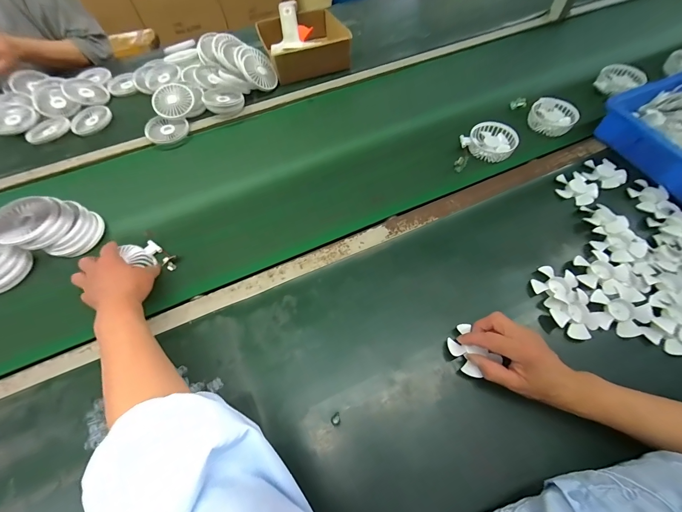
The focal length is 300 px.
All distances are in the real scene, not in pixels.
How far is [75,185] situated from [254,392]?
0.624m

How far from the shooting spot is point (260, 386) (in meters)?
0.396

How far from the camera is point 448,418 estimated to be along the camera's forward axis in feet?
1.248

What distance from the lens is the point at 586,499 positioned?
0.253m

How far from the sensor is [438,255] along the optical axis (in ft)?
1.626

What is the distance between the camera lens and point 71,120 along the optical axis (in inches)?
26.55

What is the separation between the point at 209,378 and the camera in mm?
399

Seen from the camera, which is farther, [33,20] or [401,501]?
[33,20]

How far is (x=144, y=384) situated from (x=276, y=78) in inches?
28.25

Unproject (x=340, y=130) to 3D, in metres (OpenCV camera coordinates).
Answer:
(-0.001, -0.307, 0.733)

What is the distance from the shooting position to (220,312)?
1.466 feet

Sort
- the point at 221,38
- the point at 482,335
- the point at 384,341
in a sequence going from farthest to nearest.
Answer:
the point at 221,38 → the point at 384,341 → the point at 482,335

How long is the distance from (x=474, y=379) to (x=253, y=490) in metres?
0.299

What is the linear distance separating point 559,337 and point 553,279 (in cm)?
8.9

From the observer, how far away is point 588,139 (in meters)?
0.628

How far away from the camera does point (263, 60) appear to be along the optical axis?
0.724 meters

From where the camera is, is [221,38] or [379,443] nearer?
[379,443]

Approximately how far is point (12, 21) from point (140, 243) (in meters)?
0.804

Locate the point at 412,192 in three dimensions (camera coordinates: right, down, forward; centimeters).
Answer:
(16.8, -14.9, 70.4)

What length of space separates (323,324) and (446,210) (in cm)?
30.3

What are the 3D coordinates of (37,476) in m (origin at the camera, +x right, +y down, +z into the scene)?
(-0.361, 0.262, 0.355)

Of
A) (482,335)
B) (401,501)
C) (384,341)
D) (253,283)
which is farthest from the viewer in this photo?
(253,283)

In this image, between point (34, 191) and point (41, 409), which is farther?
point (34, 191)
